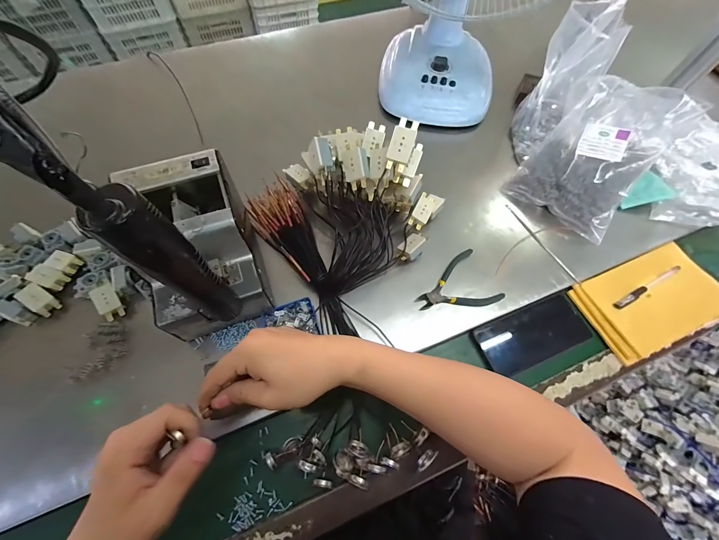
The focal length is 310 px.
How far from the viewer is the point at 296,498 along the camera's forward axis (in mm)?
362

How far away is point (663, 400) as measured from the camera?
78.1 centimetres

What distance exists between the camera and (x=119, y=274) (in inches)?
16.83

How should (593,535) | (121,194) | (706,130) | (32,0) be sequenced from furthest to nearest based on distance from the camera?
(32,0) → (706,130) → (593,535) → (121,194)

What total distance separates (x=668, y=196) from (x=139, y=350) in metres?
0.892

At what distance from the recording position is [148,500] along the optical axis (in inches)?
8.88

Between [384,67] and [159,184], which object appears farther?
[384,67]

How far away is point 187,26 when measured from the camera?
5.521 feet

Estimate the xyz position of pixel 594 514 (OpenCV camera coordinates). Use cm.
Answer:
(16.8, 17.4, 21.9)

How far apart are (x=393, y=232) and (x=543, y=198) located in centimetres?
26.2

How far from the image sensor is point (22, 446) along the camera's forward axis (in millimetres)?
605

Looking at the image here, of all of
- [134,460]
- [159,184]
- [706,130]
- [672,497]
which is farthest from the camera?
[672,497]

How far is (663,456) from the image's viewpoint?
27.95 inches

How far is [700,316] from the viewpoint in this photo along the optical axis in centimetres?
47.0

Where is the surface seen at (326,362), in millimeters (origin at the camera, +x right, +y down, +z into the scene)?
(-29, 82, 270)

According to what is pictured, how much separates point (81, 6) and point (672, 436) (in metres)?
2.787

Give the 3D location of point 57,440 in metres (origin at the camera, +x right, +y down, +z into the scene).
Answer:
(-0.626, 0.353, 0.636)

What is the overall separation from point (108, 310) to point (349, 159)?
15.05 inches

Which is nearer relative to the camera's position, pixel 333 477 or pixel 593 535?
pixel 593 535

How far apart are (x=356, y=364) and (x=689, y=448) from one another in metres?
0.938

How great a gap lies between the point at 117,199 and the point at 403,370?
0.246 meters

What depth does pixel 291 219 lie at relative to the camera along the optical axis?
472 millimetres
